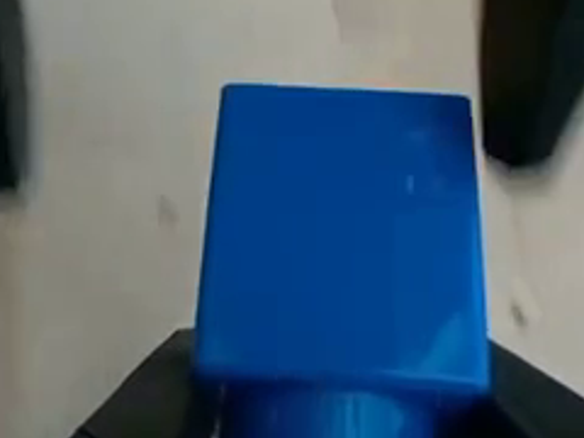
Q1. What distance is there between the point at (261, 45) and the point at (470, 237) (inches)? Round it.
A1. 6

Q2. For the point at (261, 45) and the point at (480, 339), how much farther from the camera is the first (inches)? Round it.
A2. 6

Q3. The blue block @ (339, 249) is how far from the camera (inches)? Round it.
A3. 3

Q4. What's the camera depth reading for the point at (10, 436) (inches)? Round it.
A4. 7

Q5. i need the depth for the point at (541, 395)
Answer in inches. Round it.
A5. 3

